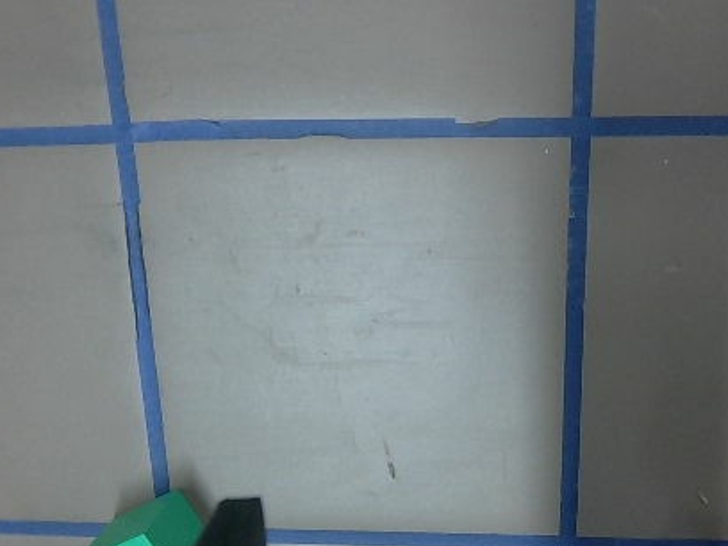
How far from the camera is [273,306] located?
0.466m

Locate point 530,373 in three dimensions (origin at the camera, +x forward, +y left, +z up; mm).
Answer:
(450, -91, -55)

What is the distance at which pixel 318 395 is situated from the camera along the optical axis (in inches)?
18.67

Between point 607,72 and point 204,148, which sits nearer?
point 607,72

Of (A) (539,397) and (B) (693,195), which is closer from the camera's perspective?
(B) (693,195)

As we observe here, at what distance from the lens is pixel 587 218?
1.394 feet

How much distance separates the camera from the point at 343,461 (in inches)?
18.96

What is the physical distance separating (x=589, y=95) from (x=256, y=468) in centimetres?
28.0

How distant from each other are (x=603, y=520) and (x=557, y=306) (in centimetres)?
13.1

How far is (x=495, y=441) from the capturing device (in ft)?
1.519

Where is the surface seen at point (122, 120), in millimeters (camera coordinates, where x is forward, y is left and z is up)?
(456, 125, 79)

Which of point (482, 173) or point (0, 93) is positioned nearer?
point (482, 173)

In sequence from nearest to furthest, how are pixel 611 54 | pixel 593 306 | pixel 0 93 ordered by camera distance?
pixel 611 54
pixel 593 306
pixel 0 93

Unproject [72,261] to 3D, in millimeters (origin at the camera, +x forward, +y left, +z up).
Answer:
(480, 159, 6)

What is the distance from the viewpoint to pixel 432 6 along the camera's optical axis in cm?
41.5

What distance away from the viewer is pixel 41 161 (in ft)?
1.538

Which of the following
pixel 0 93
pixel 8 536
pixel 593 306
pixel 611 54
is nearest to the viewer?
pixel 611 54

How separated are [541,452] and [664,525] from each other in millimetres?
84

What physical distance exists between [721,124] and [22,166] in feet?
1.201

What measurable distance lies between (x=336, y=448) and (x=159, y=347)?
0.376 feet

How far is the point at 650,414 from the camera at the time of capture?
17.46 inches

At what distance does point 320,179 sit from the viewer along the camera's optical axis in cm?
44.5

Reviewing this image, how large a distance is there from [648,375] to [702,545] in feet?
0.359
